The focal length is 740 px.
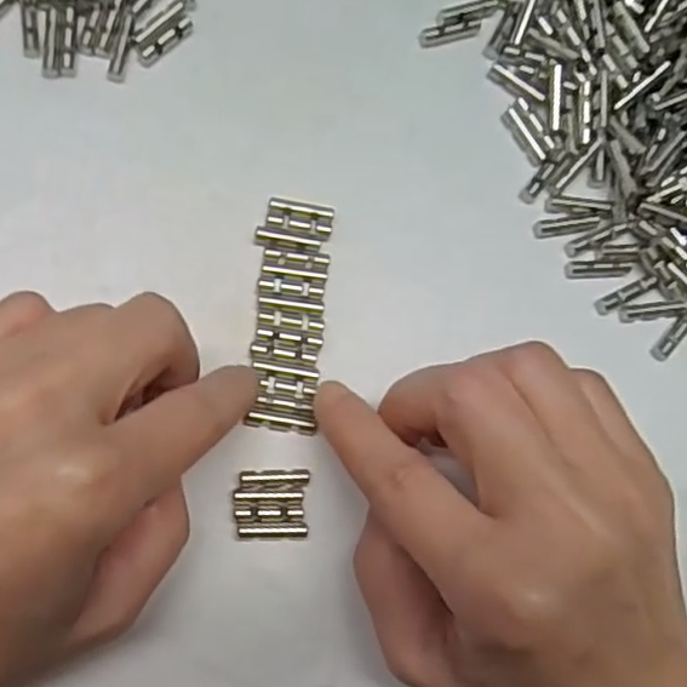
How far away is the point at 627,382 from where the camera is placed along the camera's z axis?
248mm

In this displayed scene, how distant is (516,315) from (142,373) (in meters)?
0.13

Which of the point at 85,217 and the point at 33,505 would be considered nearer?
the point at 33,505

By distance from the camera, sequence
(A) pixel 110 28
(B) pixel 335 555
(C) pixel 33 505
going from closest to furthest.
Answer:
(C) pixel 33 505 → (B) pixel 335 555 → (A) pixel 110 28

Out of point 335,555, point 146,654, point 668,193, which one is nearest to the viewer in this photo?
point 146,654

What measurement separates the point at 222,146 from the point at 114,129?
3.3 cm

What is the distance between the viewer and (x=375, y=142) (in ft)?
0.81

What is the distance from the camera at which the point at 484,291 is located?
245mm

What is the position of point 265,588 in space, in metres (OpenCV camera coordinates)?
(-0.022, 0.069, 0.202)

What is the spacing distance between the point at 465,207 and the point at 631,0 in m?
0.09

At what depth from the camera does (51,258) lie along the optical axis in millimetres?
210

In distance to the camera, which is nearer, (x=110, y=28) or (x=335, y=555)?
(x=335, y=555)

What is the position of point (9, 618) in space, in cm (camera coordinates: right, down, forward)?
(-6.8, 5.6, 13.9)

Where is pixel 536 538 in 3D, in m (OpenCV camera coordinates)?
(0.042, 0.043, 0.167)

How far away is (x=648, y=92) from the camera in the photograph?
0.26 meters

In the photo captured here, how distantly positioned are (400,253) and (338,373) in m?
0.04

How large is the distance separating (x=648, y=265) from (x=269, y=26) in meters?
0.14

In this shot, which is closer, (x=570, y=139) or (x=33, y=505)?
(x=33, y=505)

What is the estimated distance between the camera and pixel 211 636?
0.638 ft

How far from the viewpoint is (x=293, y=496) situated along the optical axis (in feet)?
0.69

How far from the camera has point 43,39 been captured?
0.23 meters

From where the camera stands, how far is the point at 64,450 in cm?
13.8

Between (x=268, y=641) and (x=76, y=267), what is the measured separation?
12.1 centimetres
